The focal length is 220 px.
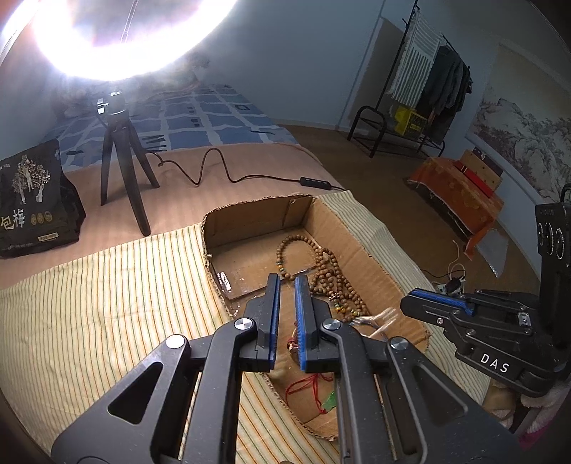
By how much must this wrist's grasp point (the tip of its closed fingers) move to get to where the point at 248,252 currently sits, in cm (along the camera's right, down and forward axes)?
(-4.9, 0.0, 15.3)

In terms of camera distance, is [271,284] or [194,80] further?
[194,80]

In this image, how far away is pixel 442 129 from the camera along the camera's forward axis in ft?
5.769

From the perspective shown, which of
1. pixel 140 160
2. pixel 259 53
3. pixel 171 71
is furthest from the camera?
pixel 259 53

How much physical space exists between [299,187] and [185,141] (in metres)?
0.334

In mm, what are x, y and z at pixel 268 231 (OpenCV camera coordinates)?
(-25, 9, 315)

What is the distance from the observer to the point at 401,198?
50.70 inches

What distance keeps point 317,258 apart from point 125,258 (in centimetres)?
26.0

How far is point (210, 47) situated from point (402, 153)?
2.063 metres

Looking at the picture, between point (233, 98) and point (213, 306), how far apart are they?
1.053 meters

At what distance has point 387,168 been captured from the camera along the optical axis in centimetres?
159.5

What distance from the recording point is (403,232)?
102.0 centimetres

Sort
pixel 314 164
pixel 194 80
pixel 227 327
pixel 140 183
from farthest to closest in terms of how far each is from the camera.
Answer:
pixel 194 80 > pixel 314 164 > pixel 140 183 > pixel 227 327

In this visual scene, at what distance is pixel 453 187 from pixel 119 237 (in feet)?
5.440

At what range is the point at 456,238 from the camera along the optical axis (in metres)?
1.144

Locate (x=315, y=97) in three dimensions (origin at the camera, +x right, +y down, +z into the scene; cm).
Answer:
(25.4, -109.4, 164.4)

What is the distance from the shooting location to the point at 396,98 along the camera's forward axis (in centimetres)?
145.7

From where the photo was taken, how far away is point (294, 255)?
0.983ft

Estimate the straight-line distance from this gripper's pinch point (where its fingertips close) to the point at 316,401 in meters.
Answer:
0.150

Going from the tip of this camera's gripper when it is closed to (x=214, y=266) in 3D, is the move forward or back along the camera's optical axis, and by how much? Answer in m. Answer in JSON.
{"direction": "forward", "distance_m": 0.124}

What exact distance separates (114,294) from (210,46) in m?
1.514

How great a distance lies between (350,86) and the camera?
1.666 metres

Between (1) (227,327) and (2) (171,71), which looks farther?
(2) (171,71)

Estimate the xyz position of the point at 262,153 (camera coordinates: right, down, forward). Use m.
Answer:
(-0.058, -0.174, 0.514)

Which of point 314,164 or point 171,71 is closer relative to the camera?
point 314,164

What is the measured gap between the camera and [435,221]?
1.206m

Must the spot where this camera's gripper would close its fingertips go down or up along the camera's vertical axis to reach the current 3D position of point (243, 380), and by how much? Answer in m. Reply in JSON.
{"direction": "down", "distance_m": 0.118}
